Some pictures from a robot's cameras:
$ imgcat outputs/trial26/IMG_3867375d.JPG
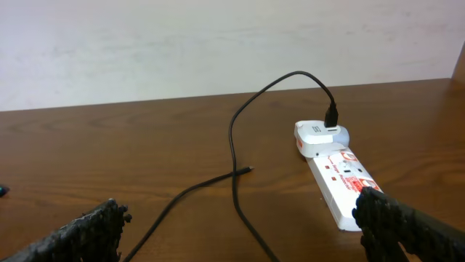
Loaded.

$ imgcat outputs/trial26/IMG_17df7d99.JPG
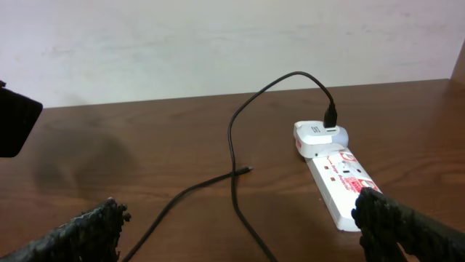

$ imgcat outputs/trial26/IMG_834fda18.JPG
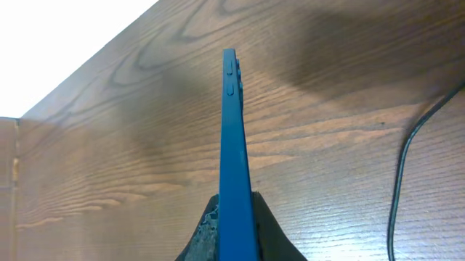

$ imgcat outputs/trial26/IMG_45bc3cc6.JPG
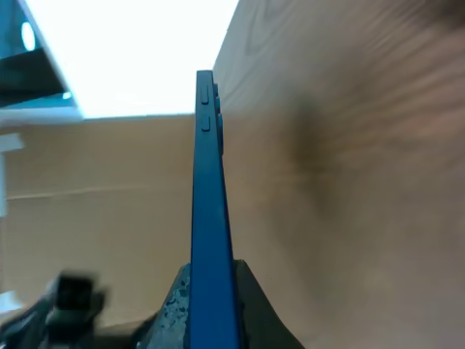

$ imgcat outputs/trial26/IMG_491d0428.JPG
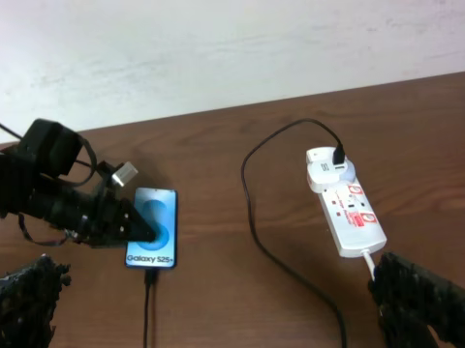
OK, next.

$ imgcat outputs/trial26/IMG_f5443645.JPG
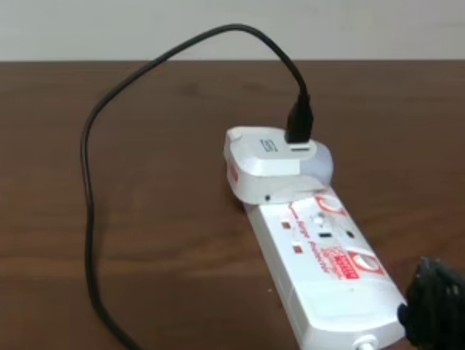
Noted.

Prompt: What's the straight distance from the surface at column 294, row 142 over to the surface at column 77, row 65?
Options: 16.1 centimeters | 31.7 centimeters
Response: 31.7 centimeters

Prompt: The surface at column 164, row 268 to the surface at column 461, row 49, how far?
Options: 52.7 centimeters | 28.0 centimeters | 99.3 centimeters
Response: 52.7 centimeters

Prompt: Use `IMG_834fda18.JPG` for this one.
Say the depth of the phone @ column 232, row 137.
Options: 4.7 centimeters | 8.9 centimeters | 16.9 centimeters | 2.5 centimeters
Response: 8.9 centimeters

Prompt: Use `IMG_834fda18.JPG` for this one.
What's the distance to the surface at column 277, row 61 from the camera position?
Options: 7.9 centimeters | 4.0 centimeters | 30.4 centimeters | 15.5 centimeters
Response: 30.4 centimeters

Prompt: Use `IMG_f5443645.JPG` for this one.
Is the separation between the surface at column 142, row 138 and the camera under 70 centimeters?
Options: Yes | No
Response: Yes

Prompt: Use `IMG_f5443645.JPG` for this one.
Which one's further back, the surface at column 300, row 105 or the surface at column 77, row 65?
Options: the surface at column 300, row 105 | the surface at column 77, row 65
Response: the surface at column 77, row 65

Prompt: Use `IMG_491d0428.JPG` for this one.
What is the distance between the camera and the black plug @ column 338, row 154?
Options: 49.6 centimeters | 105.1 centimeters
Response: 49.6 centimeters

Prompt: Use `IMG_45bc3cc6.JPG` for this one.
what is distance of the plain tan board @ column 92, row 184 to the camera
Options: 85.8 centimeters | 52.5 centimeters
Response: 85.8 centimeters

